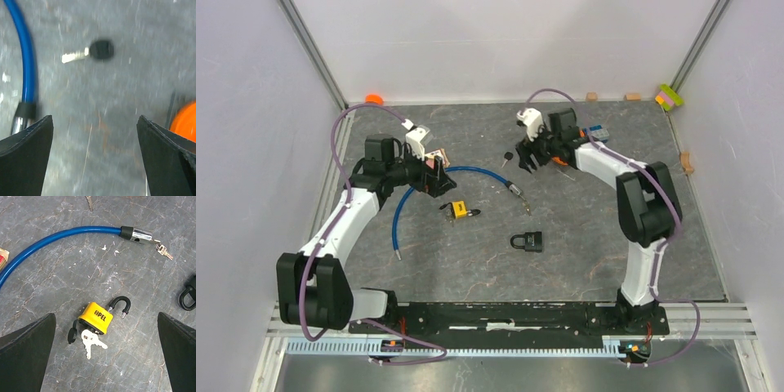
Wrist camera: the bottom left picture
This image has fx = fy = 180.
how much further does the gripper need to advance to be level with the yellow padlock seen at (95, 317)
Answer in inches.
The approach-axis offset between the TCP and the yellow padlock seen at (95, 317) is 2.7 in.
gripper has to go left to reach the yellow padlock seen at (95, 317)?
yes
